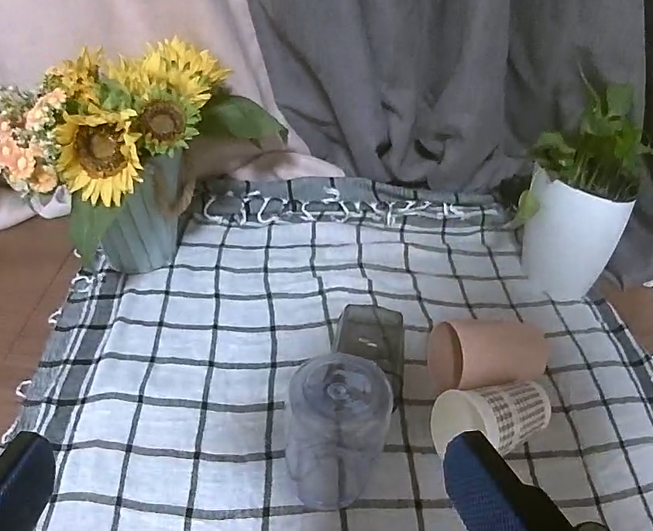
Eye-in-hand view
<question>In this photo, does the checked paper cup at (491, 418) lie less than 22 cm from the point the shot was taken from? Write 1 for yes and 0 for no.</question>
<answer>0</answer>
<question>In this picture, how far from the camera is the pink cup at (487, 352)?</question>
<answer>39.9 cm.</answer>
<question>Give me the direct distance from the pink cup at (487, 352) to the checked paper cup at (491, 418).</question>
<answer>7.5 cm.</answer>
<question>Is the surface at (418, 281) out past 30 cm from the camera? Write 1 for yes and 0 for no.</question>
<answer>1</answer>
